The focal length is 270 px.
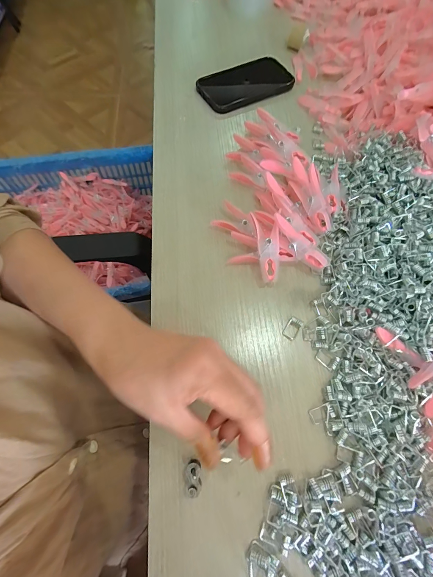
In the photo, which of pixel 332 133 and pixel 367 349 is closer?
pixel 367 349

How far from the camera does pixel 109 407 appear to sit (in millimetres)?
312

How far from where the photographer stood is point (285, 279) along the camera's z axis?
311mm

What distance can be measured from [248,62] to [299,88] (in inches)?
3.84

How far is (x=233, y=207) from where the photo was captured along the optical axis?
34.3cm

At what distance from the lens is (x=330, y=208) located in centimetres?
32.8

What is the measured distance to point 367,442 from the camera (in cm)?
24.4

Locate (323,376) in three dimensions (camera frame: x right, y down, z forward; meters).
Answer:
(0.106, 0.088, 0.272)

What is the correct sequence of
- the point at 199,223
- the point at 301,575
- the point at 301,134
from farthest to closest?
the point at 301,134 > the point at 199,223 > the point at 301,575

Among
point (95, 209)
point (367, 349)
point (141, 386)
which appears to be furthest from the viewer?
point (95, 209)

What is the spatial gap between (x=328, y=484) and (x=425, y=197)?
321 mm

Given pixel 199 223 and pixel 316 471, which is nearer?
pixel 316 471

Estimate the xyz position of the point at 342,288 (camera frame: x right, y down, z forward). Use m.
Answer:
(0.138, 0.000, 0.300)

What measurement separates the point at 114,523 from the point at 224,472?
0.124 m

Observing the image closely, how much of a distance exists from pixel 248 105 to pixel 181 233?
0.261m

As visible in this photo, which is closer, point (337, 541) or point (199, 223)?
point (337, 541)

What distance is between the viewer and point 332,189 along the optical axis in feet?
1.105

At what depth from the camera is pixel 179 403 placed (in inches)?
7.15

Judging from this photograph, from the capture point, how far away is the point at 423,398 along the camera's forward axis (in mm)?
254

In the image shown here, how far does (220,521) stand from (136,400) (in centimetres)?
13.2

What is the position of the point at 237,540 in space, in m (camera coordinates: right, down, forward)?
(0.017, 0.199, 0.217)

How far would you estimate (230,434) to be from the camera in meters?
0.207

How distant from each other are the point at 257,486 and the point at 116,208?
2.390ft
